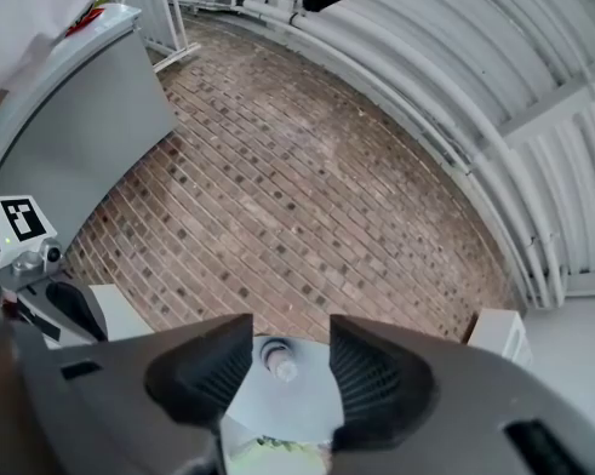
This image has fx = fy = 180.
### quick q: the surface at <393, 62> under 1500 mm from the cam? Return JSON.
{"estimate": true}

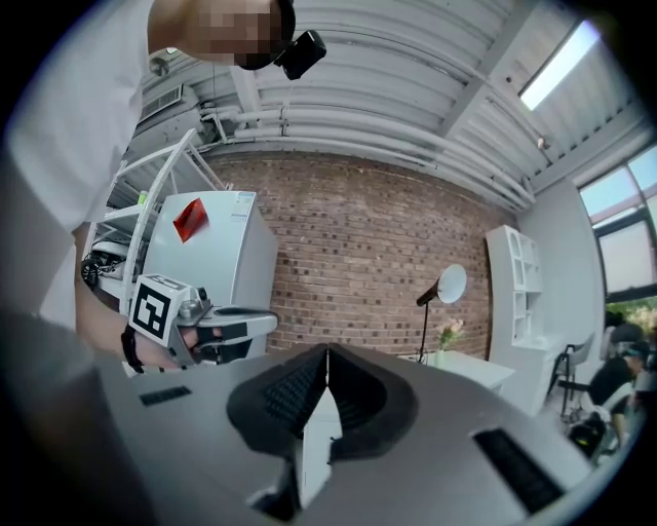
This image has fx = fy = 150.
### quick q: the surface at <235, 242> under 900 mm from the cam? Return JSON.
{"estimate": true}

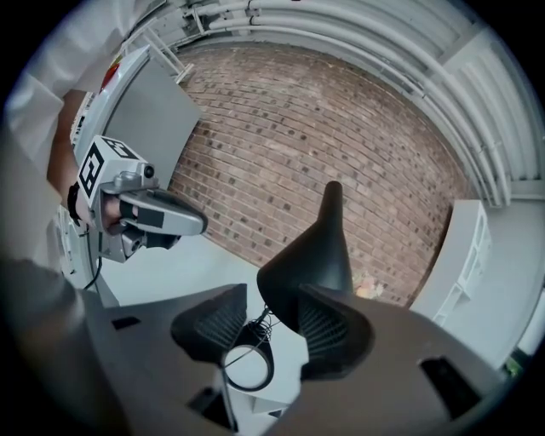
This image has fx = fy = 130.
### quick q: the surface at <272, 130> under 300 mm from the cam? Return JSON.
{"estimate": false}

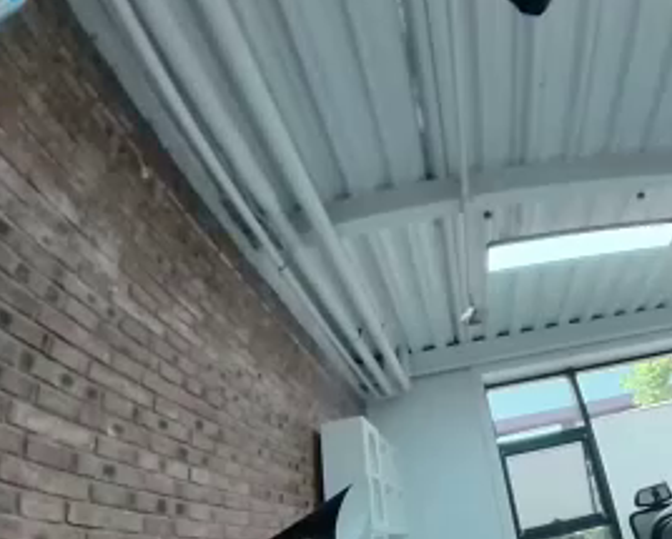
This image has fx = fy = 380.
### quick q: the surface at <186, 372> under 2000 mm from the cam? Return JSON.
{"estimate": true}

